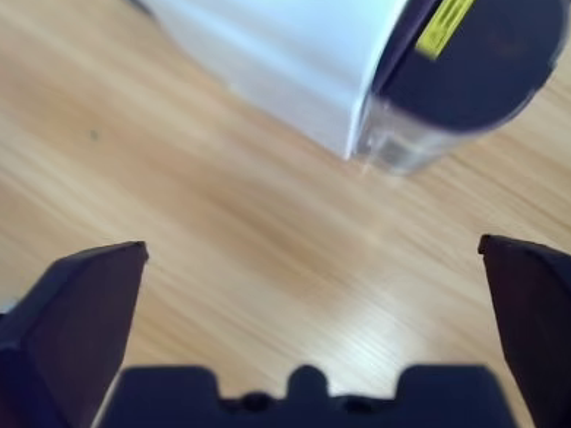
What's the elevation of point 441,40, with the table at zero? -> Its height is 0.166 m.
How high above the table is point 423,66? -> Its height is 0.166 m.
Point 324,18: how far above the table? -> Its height is 0.191 m.
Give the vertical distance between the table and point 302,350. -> Its height is 0.000 m.
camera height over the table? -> The camera is at 0.387 m.
